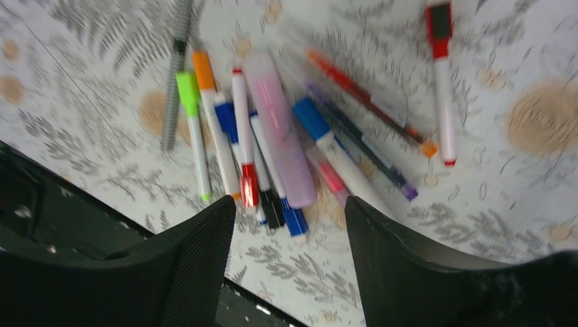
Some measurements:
Query: Give the depth of pixel (441, 66) relative to the camera. Answer in a sentence.
Result: That's 18.8 centimetres.
Query: What distance separates pixel (233, 272) from the camera? Tell me briefly.
Result: 27.5 centimetres.
Query: Work out how far pixel (213, 87) is from the camera's viewpoint. Tell me briefly.
Result: Depth: 23.6 centimetres.
Query: Find the real distance, not the image one, between pixel (441, 66) and pixel (358, 186). Tell me briefly.
Result: approx 9.6 centimetres
Query: Give me the depth of pixel (531, 222). Answer in a sentence.
Result: The camera is 20.1 centimetres from pixel (531, 222).
Query: What's the depth to pixel (465, 60)? Tell me briefly.
Result: Approximately 19.1 centimetres.
